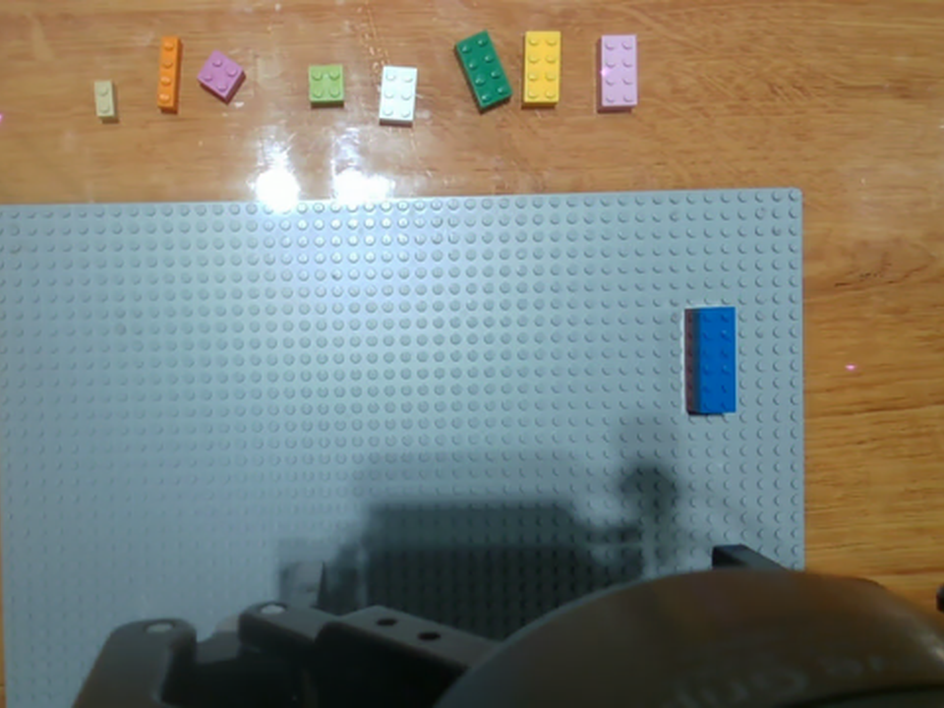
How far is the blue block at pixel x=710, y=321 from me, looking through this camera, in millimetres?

roughly 405 mm

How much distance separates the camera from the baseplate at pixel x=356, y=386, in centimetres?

roughly 42.4 cm

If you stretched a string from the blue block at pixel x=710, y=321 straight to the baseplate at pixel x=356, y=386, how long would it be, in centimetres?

roughly 16.5 cm

